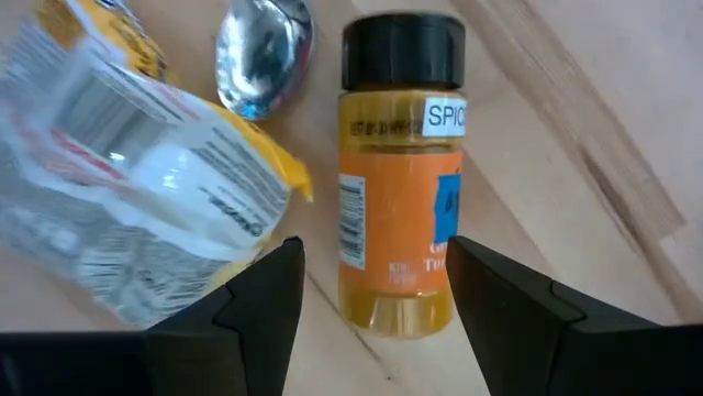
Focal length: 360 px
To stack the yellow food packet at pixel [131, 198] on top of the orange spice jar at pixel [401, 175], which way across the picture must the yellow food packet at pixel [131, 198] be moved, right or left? right
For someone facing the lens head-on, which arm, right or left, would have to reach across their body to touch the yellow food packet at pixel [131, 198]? left
